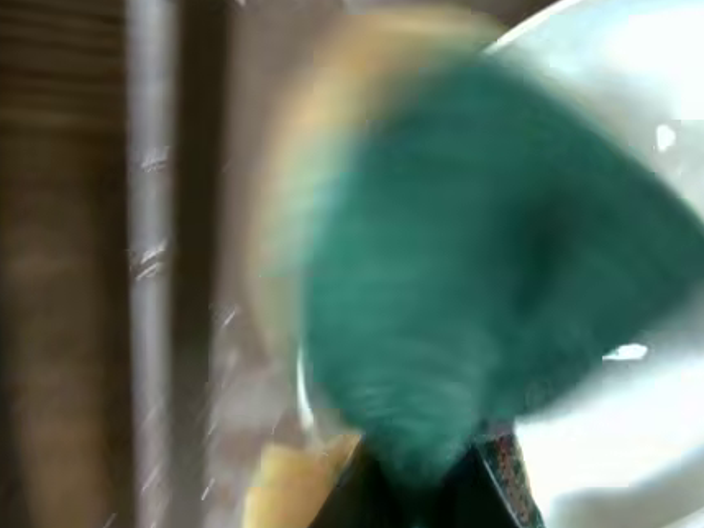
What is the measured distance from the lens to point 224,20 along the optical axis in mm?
106

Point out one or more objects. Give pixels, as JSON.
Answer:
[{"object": "green-and-yellow sponge", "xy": [502, 274]}]

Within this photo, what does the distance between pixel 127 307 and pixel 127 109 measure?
0.152 feet

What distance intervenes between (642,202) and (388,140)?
6.9 cm

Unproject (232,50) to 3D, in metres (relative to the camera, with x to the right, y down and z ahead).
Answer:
(-0.024, -0.043, 0.109)

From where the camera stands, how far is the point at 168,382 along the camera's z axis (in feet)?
0.470

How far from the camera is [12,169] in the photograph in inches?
4.45

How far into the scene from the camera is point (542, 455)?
0.169 meters

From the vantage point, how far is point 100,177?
0.117 metres

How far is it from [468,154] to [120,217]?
77mm

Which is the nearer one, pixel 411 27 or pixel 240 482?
pixel 411 27

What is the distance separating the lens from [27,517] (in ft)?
0.512

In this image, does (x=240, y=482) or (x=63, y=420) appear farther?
(x=240, y=482)

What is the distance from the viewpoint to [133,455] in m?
0.152

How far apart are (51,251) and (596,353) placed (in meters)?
0.143

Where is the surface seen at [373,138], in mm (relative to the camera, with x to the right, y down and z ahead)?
(5, -28, 117)

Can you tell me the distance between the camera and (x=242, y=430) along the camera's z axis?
15.5 centimetres

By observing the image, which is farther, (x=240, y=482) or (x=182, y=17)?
(x=240, y=482)
